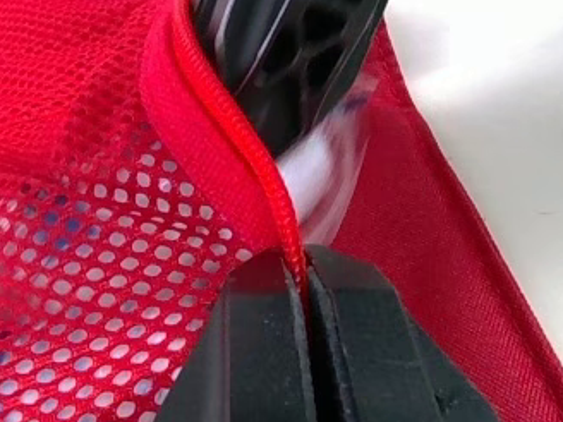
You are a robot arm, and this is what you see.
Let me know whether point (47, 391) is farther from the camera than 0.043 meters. yes
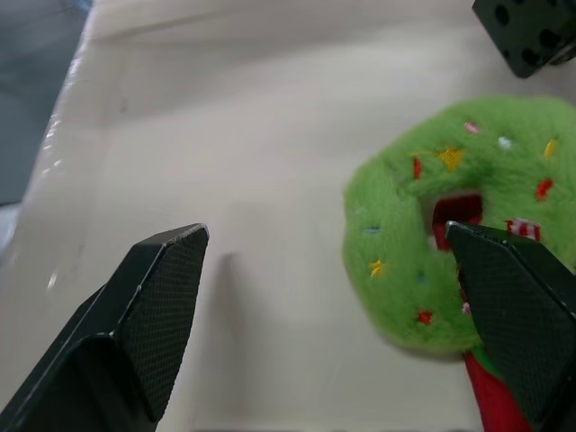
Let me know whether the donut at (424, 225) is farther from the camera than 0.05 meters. yes
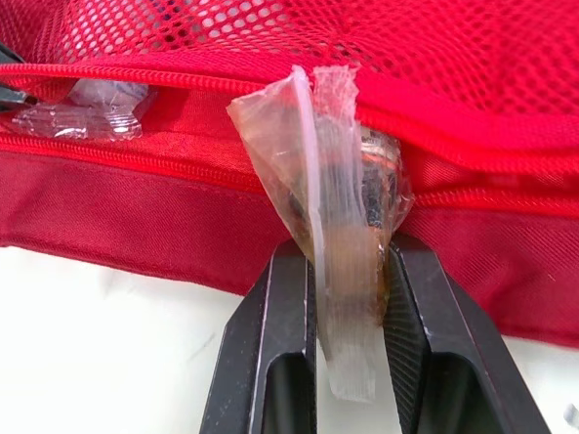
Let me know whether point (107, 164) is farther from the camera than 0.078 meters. yes
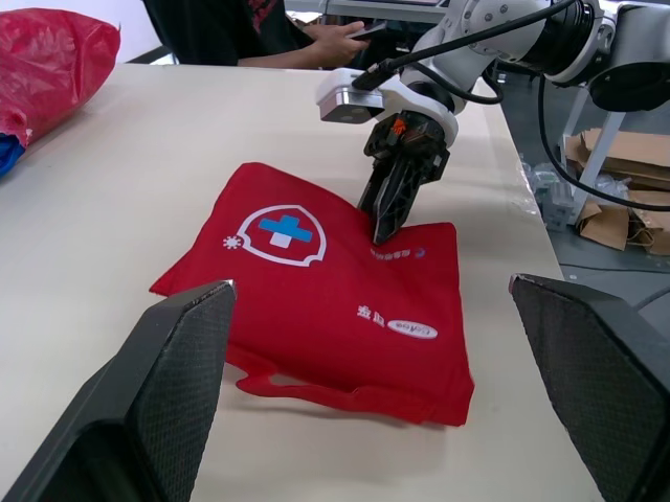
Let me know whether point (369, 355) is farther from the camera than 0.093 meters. yes
